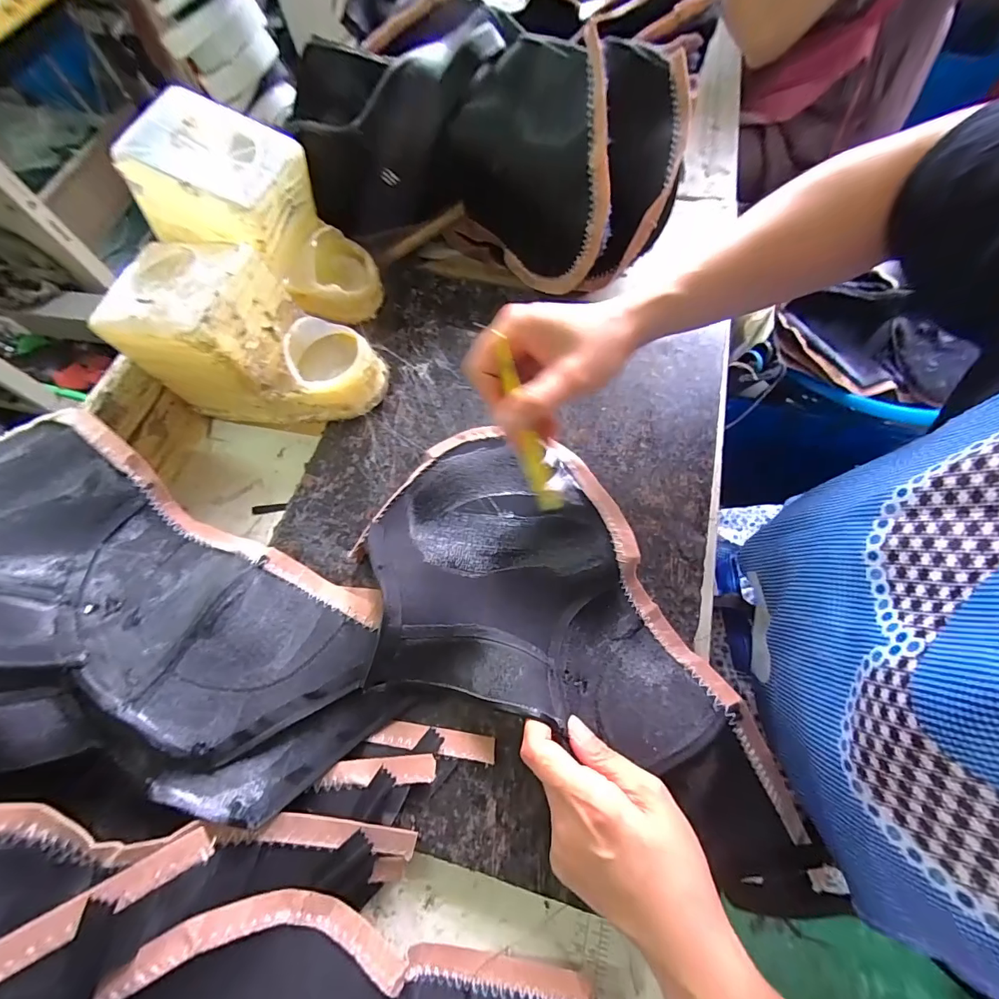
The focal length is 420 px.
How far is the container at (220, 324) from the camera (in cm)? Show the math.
Edge pixels: (142, 250), (364, 415)
Actual size: about 25.1 cm
Apparent size = sqrt((364 - 142)^2 + (415 - 250)^2) = 277 px
Distance = focal length * actual size / apparent size = 420 * 25.1 / 277 = 38.1 cm
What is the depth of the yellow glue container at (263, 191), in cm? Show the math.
Edge pixels: (111, 147), (381, 277)
Actual size: about 28.8 cm
Apparent size = sqrt((381 - 111)^2 + (277 - 147)^2) = 300 px
Distance = focal length * actual size / apparent size = 420 * 28.8 / 300 = 40.3 cm
